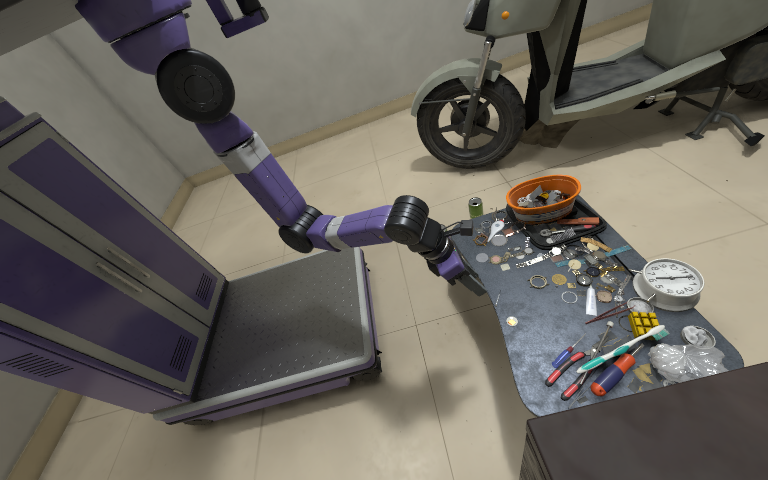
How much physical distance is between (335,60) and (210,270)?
163.3cm

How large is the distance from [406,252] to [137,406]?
3.458 ft

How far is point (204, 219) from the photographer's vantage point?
213.6 cm

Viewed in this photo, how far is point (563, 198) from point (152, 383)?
1306 mm

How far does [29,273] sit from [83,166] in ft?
1.111

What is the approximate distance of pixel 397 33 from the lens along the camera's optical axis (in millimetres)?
2003

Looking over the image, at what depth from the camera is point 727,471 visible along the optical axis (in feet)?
0.561

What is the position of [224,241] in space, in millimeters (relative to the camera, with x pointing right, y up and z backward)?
(-986, -9, -1874)

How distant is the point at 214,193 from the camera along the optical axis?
7.762ft

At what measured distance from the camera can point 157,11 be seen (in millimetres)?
444

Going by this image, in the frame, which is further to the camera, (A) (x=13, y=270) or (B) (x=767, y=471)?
(A) (x=13, y=270)

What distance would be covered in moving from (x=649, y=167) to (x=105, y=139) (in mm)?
2952

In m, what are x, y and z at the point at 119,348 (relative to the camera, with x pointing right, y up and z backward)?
(-0.682, -0.280, -0.782)

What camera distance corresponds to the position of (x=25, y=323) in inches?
24.52

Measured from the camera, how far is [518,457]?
0.788m

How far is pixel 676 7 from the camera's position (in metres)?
1.081

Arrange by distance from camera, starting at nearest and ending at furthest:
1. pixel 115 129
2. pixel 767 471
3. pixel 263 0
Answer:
pixel 767 471 → pixel 263 0 → pixel 115 129

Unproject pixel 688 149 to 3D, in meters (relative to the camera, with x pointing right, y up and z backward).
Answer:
(1.291, 0.384, -1.285)

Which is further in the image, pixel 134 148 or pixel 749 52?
pixel 134 148

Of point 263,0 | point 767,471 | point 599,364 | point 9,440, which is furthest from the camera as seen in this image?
point 263,0

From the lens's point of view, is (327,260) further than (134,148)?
No

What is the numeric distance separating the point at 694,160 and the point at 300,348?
1700 mm

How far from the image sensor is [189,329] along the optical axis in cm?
101.3
